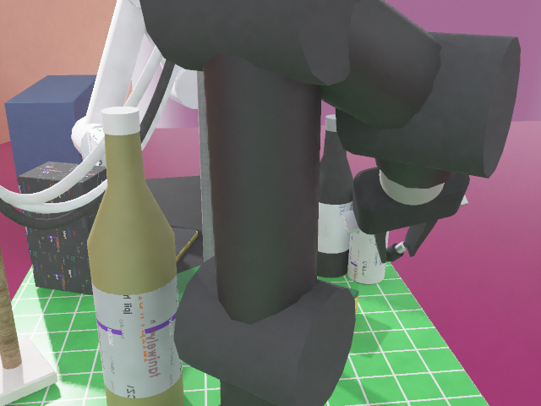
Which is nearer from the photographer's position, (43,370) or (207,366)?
(207,366)

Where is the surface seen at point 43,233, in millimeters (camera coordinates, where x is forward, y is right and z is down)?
(732, -300, 41)

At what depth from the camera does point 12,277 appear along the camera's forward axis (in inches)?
105.40

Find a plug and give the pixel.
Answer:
(396, 251)

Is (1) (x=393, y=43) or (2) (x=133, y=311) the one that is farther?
(2) (x=133, y=311)

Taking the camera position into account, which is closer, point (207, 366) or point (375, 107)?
point (375, 107)

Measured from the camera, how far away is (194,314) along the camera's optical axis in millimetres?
409

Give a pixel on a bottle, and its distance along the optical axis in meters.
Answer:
(133, 277), 0.467 meters

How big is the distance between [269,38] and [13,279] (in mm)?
2706

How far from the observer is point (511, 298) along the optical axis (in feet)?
8.36

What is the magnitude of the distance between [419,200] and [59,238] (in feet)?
1.56

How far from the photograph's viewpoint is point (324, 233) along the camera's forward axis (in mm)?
783

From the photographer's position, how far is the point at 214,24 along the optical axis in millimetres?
303

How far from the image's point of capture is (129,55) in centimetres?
92.5

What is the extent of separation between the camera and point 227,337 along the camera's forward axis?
0.39m

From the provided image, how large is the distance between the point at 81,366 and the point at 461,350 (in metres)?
1.88

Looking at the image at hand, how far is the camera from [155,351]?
0.50m

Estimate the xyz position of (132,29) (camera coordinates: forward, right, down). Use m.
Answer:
(0.911, -0.227, -0.286)

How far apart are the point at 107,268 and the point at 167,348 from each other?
0.10 metres
